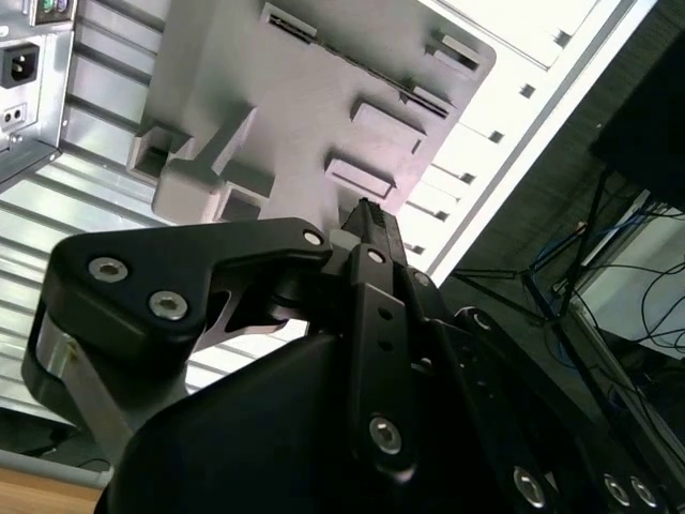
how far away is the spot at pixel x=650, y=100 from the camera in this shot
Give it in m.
I'd say 1.033 metres.
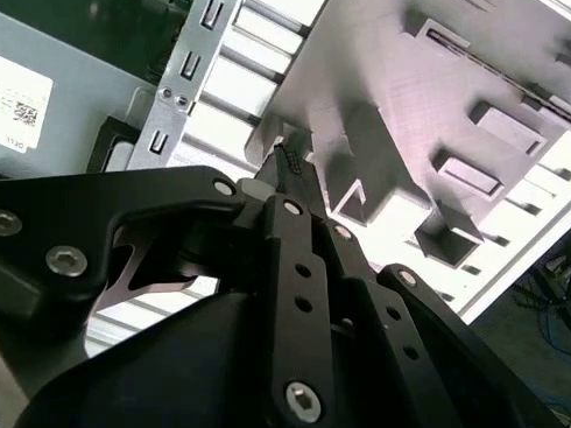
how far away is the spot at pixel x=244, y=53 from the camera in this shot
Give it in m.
I'd say 0.345 metres.
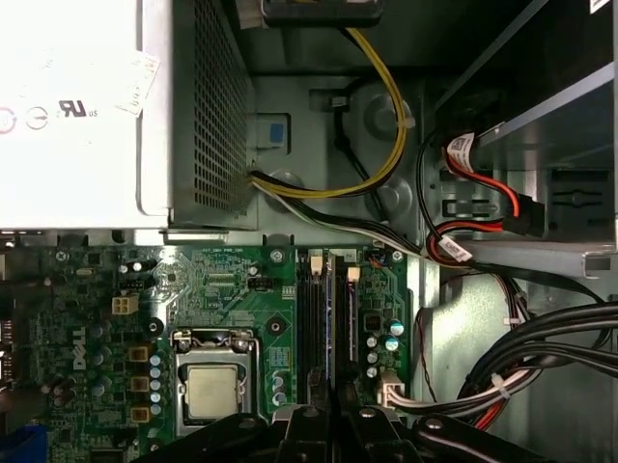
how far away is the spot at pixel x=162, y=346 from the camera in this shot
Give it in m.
I'd say 0.232 metres.
